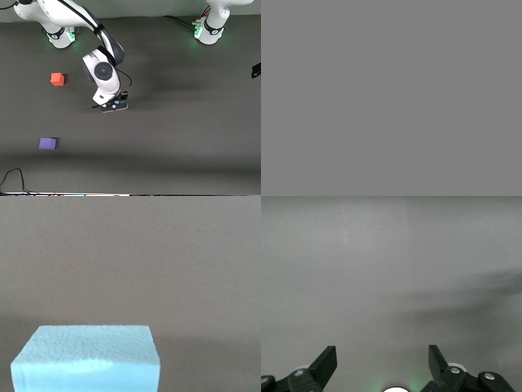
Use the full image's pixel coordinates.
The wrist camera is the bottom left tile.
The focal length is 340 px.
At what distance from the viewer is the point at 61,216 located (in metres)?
0.29

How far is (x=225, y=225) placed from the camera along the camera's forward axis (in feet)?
1.00

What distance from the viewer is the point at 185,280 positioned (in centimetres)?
31.0

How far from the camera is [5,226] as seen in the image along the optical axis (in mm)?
293

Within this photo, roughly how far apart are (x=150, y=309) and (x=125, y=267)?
4.5cm

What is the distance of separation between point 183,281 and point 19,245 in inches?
5.92

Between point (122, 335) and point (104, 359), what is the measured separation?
36mm

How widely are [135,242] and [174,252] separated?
3.6cm

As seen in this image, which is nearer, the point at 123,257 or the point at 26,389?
the point at 26,389

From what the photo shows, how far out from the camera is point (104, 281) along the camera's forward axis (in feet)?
1.00

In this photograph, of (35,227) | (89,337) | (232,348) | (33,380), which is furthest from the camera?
(232,348)

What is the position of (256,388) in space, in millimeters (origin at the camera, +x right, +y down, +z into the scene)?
(118, 89, 330)

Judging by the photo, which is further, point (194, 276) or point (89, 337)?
point (194, 276)

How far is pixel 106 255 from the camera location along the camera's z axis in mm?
303

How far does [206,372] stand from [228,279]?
90 mm

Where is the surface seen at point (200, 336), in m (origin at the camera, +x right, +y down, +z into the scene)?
(0.064, 0.039, 0.319)

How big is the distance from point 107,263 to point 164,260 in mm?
50

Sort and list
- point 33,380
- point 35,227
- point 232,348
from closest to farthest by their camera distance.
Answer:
point 33,380 → point 35,227 → point 232,348

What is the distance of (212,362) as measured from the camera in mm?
324

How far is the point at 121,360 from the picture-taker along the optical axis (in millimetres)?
134

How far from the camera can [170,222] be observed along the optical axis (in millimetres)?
302

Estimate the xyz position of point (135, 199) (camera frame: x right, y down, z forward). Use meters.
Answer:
(0.004, -0.082, 0.297)

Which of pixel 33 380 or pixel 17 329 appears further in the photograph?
pixel 17 329
